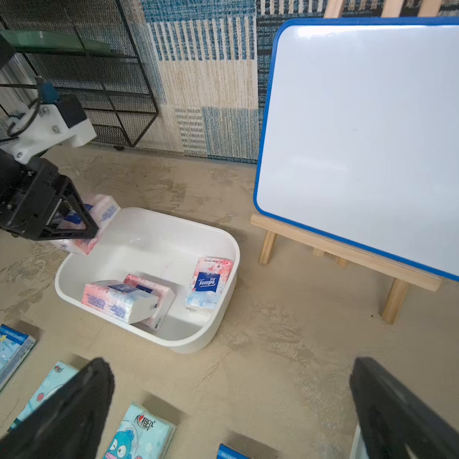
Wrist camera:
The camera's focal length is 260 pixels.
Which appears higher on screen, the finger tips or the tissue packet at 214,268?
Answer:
The tissue packet at 214,268 is higher in the image.
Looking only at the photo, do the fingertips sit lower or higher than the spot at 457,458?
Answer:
The fingertips are higher in the photo.
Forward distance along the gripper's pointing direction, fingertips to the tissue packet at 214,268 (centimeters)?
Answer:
Around 25.2 cm forward.
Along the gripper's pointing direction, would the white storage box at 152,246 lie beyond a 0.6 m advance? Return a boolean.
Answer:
False
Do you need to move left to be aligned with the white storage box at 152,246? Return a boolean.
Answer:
True
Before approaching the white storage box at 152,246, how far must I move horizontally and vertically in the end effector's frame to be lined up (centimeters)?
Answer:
Move the gripper 14.3 cm left and 14.5 cm down.
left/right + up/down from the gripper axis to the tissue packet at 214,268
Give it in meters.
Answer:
The sideways and vertical offset from the gripper's axis to the tissue packet at 214,268 is 0.028 m left and 0.133 m down.
